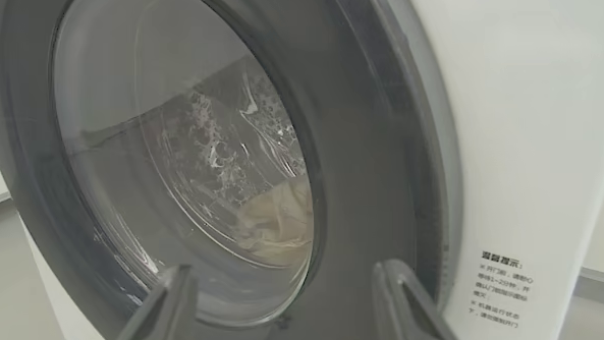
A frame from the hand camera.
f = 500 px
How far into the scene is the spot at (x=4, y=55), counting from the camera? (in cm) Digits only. 43.4
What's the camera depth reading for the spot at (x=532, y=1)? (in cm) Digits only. 22.1
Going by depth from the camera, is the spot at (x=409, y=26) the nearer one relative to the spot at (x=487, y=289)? Yes.
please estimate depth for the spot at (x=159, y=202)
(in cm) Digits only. 51.7
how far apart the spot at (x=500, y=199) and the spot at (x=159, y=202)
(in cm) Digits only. 35.9
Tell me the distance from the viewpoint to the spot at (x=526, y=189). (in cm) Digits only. 25.0
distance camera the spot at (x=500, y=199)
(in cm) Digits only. 25.9
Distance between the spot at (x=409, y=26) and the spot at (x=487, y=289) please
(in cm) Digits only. 14.9
